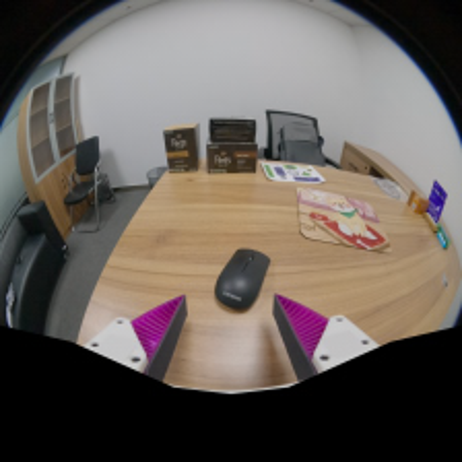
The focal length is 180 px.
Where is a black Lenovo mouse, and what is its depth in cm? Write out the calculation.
Pixel: (238, 285)
Edges: (223, 269), (258, 286)
Size in the image = √((258 − 223)² + (286 − 269)²) = 39 px
True size ≈ 5.4 cm
Depth = focal length × true size ÷ size in the image = 180 × 5.4 ÷ 39 = 24.9 cm
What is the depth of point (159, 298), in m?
0.240
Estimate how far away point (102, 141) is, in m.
1.442
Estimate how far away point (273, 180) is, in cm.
50.0
